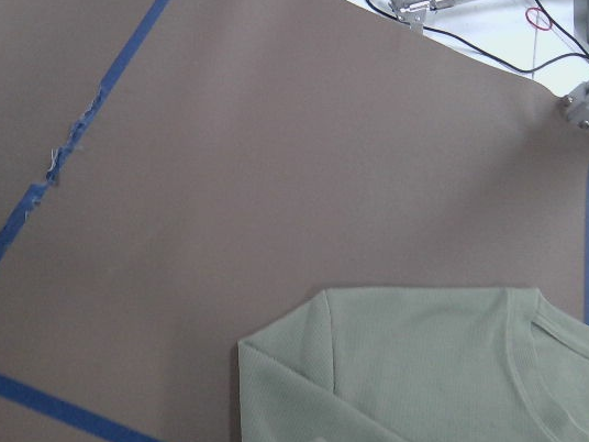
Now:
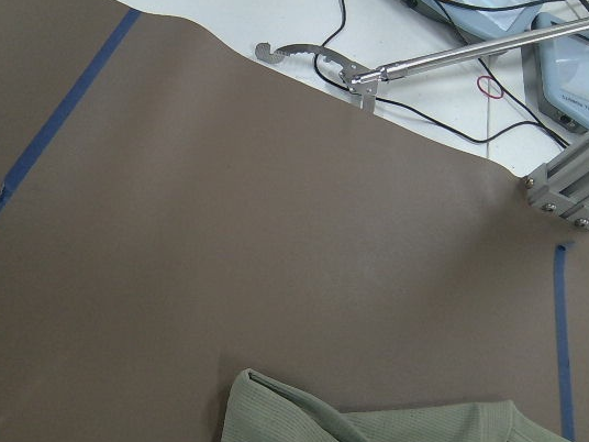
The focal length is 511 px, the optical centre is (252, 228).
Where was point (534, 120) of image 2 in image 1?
[582, 52]
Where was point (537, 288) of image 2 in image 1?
[570, 197]
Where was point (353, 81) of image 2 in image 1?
[402, 10]
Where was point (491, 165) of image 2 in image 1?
[533, 85]
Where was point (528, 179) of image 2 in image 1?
[567, 98]
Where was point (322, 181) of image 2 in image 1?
[374, 95]
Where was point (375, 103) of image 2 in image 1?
[423, 32]
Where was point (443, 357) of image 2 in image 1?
[478, 250]
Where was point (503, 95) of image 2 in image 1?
[552, 26]
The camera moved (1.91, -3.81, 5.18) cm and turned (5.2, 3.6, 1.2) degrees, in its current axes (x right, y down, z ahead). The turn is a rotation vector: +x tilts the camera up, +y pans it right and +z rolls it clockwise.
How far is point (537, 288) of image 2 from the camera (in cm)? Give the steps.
In image 1: (570, 197)
Lens distortion: small
With the camera's turn undone = (570, 197) rotated by (-5.2, -3.6, -1.2) degrees = (526, 238)
Parallax in y = 238 - 288 = -50 px
Pixels from centre = 238 - 228 = 10 px
Depth = (focal length * move down - pixels from centre * move ahead) / parallax = (511 * (-3.81) - 10 * 5.18) / (-50) = (-1946.91 - 51.8) / (-50) = -1998.71 / (-50) = 40.0 cm
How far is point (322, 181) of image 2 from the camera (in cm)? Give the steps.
In image 1: (374, 95)
Lens distortion: small
With the camera's turn undone = (374, 95) rotated by (-5.2, -3.6, -1.2) degrees = (336, 143)
Parallax in y = 143 - 181 = -38 px
Pixels from centre = 143 - 228 = -85 px
Depth = (focal length * move down - pixels from centre * move ahead) / parallax = (511 * (-3.81) - (-85) * 5.18) / (-38) = (-1946.91 - (-440.3)) / (-38) = -1506.61 / (-38) = 39.6 cm
